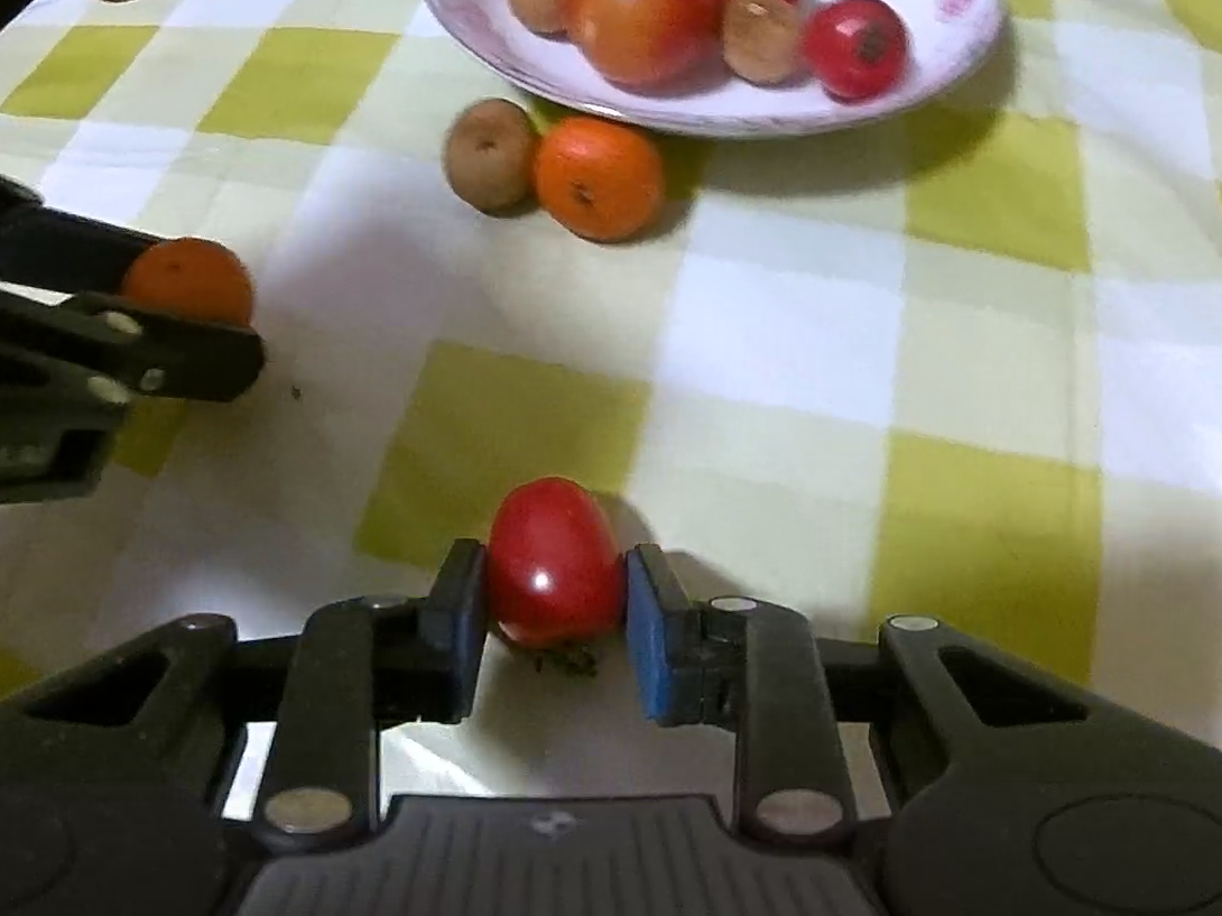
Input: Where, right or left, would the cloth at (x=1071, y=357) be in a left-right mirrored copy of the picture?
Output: left
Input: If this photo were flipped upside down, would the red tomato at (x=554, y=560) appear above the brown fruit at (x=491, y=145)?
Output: yes
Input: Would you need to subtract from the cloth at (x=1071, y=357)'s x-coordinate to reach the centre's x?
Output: yes
